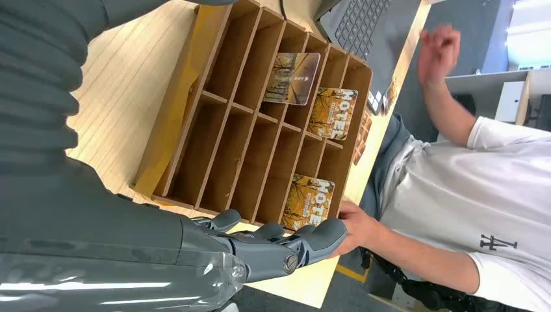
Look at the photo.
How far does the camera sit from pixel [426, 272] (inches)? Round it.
21
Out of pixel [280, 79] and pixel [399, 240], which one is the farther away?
pixel [399, 240]
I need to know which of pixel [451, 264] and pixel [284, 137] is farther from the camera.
pixel [451, 264]
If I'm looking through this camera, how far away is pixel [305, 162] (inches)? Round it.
12
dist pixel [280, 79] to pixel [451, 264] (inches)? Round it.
19
